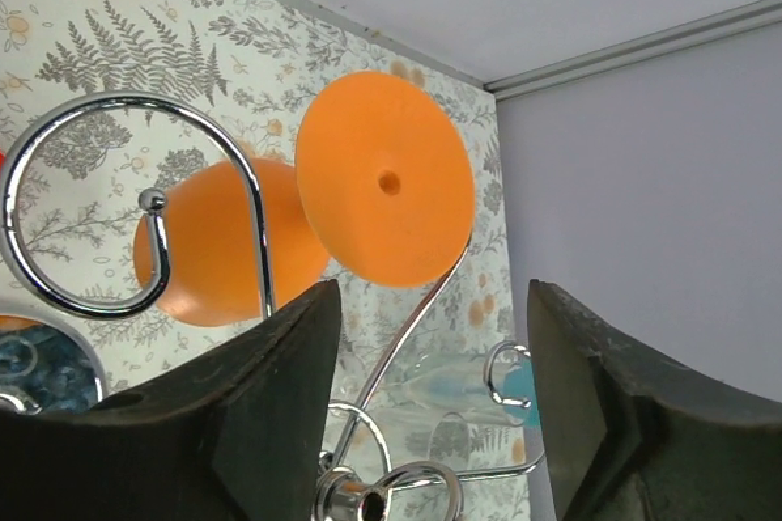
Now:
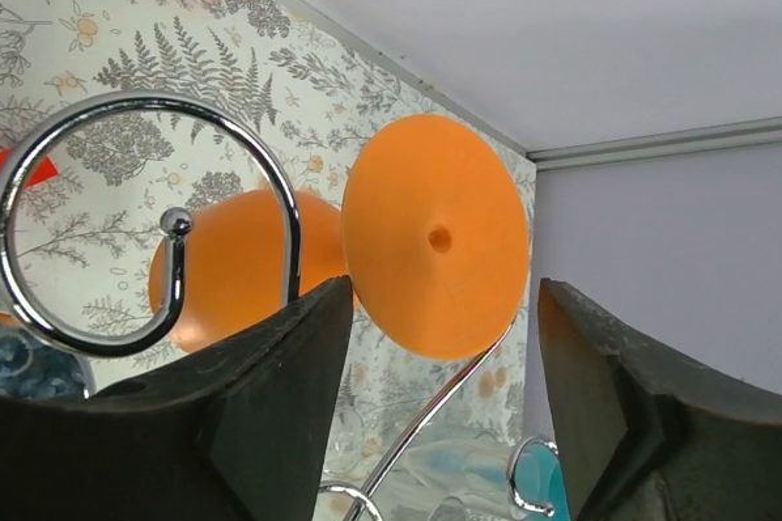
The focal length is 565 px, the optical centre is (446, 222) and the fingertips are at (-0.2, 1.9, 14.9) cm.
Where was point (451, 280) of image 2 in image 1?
[406, 218]
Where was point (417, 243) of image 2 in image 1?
[369, 190]
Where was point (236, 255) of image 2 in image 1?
[206, 223]
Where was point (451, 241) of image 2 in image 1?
[400, 184]
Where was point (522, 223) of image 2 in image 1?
[469, 159]
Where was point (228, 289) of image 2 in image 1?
[207, 258]
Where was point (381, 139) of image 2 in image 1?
[321, 102]
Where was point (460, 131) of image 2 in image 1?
[396, 83]
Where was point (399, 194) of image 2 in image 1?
[346, 149]
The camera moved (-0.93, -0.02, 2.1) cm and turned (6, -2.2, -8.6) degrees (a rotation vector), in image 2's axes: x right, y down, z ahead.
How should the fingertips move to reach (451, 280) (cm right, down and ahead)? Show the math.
Same point in image 1: (406, 218)
Lens distortion: small
With the camera's turn undone = (406, 218) rotated by (-6, 2.2, 8.6) degrees = (424, 273)
Parallax in x = 424 - 451 = -27 px
Pixels from centre = 424 - 446 = -22 px
Depth = (focal length * move right - pixels from centre * move ahead) / parallax = (565 * (-0.93) - (-22) * 2.1) / (-27) = (-525.45 - (-46.2)) / (-27) = -479.25 / (-27) = 17.8 cm
Right of the camera = (x - centre x) * depth / focal length = (451 - 446) * 17.8 / 565 = 0.2 cm
Down from the camera = (y - centre y) * depth / focal length = (280 - 222) * 17.8 / 565 = 1.8 cm
From the fingertips = (right, down, depth) - fingertips = (0.2, 1.8, 17.8) - (-0.2, 1.9, 14.9) = (0.4, -0.1, 2.9) cm
Is that point where the fingertips would close? no
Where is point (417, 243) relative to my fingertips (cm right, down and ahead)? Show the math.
Same point in image 1: (369, 190)
Lens distortion: small
With the camera's turn undone = (369, 190) rotated by (-6, 2.2, 8.6) degrees = (392, 240)
Parallax in x = 392 - 417 = -25 px
Pixels from centre = 392 - 446 = -54 px
Depth = (focal length * move right - pixels from centre * move ahead) / parallax = (565 * (-0.93) - (-54) * 2.1) / (-25) = (-525.45 - (-113.4)) / (-25) = -412.05 / (-25) = 16.5 cm
Right of the camera = (x - centre x) * depth / focal length = (417 - 446) * 16.5 / 565 = -0.8 cm
Down from the camera = (y - centre y) * depth / focal length = (243 - 222) * 16.5 / 565 = 0.6 cm
From the fingertips = (right, down, depth) - fingertips = (-0.8, 0.6, 16.5) - (-0.2, 1.9, 14.9) = (-0.6, -1.3, 1.6) cm
Is that point where the fingertips would close? no
